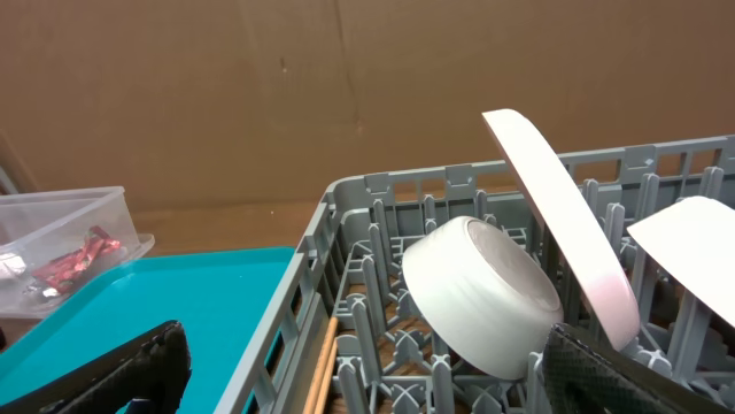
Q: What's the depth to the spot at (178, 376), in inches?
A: 3.6 in
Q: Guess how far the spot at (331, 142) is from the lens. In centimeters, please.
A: 61.7 cm
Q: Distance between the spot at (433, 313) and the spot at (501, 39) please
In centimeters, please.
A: 42.5 cm
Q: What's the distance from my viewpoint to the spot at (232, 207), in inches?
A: 28.0 in
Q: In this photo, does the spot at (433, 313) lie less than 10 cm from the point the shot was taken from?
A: nope
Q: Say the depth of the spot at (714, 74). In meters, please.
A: 0.478 m
